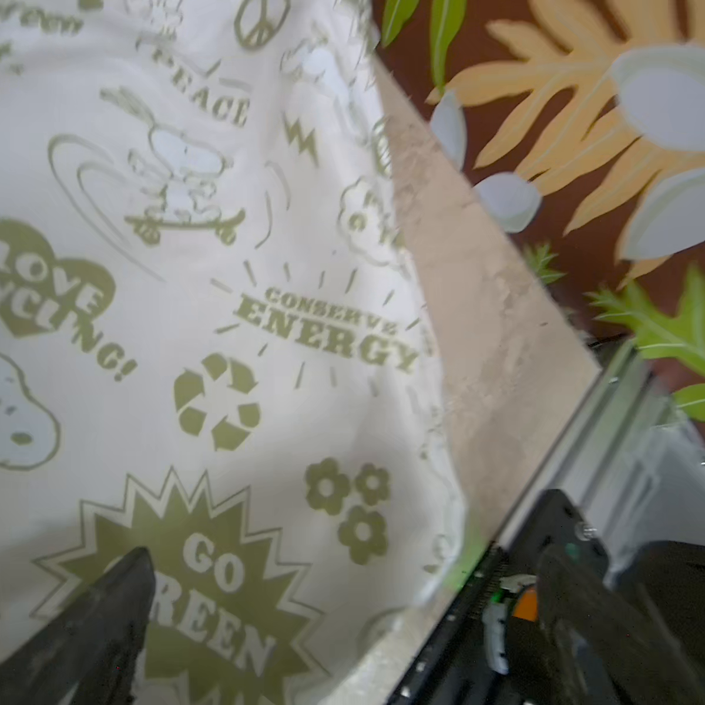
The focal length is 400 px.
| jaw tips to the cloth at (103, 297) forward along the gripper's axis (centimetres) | 8.1 |
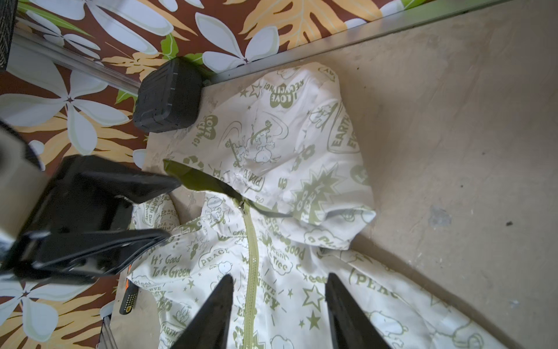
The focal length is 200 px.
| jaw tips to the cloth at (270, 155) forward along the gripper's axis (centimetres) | 18.4 |
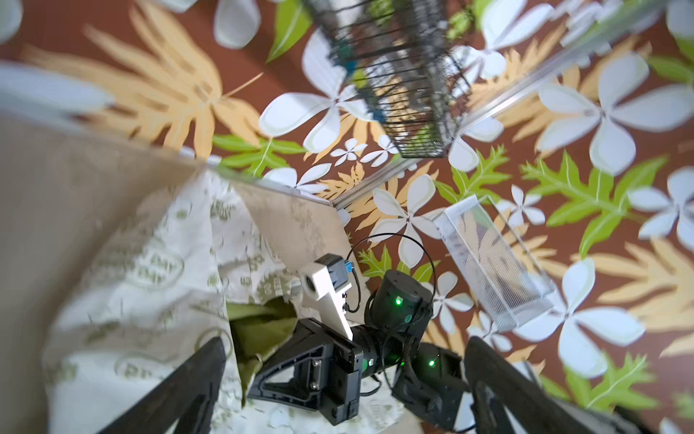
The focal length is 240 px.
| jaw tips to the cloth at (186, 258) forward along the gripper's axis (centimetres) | 14.3 |
